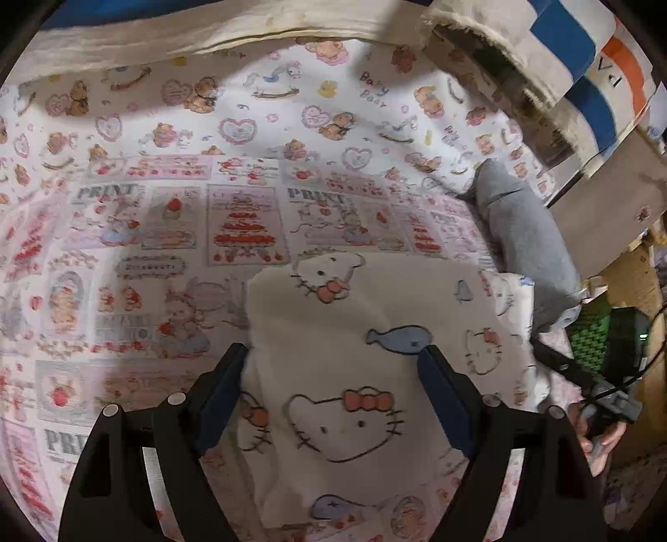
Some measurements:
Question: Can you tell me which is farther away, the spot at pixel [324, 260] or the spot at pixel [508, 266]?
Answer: The spot at pixel [508, 266]

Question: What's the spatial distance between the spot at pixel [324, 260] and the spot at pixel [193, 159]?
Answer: 0.143m

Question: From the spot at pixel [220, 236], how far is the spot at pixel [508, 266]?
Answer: 0.326m

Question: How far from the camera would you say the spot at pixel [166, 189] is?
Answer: 0.145m

